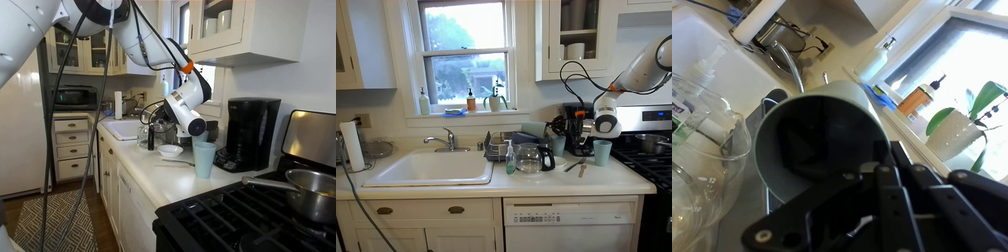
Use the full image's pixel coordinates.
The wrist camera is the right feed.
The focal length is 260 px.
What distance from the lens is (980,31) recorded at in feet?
2.971

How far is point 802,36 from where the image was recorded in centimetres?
137.6

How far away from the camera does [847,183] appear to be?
0.114m

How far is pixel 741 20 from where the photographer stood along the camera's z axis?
1.069 metres

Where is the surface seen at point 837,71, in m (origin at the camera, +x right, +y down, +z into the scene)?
(-0.009, -0.245, 1.165)

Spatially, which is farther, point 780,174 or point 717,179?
point 717,179

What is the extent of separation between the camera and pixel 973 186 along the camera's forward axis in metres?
0.111

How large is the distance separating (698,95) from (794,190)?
182mm

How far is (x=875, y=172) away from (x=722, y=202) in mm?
238

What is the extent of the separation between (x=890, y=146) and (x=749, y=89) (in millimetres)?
888

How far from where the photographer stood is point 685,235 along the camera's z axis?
0.264 meters

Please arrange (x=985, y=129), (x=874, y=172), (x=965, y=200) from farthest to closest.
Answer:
(x=985, y=129) > (x=874, y=172) > (x=965, y=200)

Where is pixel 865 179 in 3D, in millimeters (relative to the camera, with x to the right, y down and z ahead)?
(13, 26, 126)

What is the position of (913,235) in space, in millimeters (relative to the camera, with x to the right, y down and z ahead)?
(21, 32, 75)

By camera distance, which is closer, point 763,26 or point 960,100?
point 960,100

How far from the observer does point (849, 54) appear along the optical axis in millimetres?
1185

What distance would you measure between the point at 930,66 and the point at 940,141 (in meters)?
0.512

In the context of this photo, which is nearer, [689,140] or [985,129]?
[689,140]

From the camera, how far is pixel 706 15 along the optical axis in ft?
3.069

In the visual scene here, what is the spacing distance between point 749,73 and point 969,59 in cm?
77.7

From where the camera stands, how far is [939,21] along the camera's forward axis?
3.327 feet

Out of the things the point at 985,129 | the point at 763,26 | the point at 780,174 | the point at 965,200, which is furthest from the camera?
the point at 763,26

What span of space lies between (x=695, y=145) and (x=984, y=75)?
80.8cm
